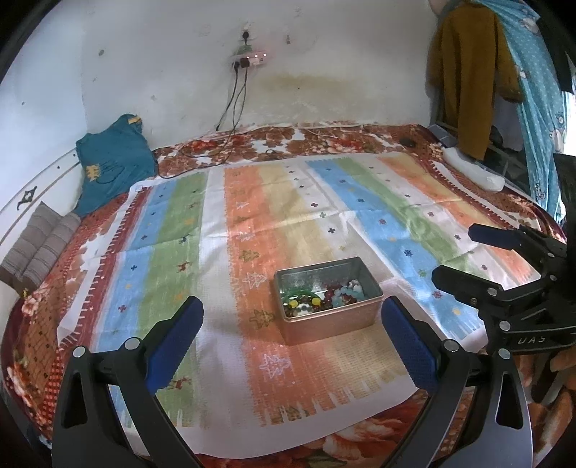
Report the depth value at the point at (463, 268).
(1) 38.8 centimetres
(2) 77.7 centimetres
(1)
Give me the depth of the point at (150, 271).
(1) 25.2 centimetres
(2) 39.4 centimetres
(2)
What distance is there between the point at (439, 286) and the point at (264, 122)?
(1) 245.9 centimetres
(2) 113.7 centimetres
(2)
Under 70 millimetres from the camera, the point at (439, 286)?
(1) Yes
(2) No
(2)
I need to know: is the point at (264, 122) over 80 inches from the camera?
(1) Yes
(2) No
(2)
